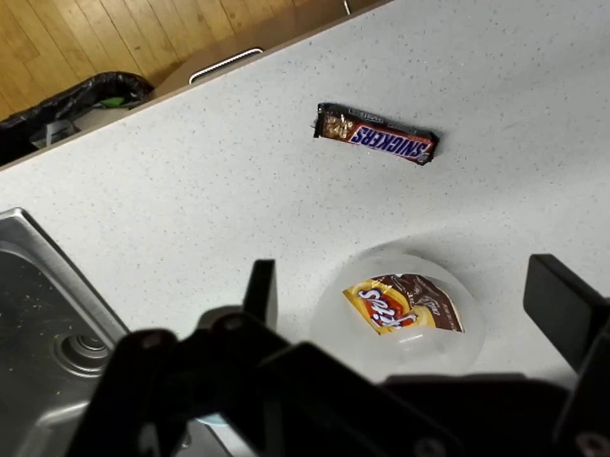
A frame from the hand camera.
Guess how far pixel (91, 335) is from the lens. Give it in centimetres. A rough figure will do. That's 69 cm.
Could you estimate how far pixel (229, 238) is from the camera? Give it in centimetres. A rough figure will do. Estimated at 56 cm.
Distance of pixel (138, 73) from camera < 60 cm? no
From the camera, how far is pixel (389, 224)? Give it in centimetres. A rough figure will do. It's roughly 55 cm from the lens.
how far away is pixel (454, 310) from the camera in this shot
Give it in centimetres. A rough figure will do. The depth is 58 cm.
